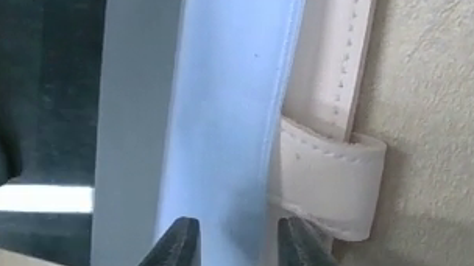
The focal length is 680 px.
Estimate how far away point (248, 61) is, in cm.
15.0
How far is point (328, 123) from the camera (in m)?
0.15
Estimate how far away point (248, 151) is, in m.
0.16
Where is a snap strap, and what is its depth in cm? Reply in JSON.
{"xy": [328, 182], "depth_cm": 14.7}
